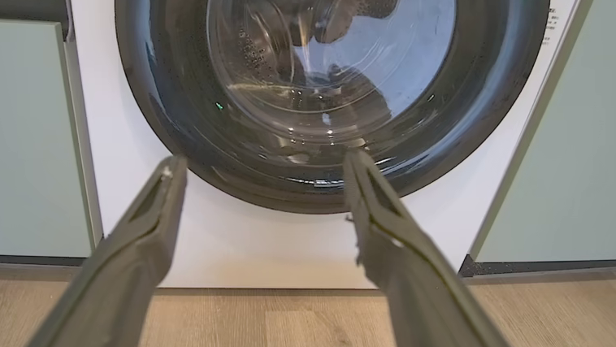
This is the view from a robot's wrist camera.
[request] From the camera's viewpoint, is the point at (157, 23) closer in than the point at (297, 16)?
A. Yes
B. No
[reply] A. Yes
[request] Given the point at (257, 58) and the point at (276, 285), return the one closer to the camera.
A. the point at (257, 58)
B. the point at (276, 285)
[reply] A. the point at (257, 58)
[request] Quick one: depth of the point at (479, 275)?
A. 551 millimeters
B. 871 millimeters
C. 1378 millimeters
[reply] B. 871 millimeters
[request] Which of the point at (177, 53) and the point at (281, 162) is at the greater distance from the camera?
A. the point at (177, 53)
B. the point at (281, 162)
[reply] B. the point at (281, 162)
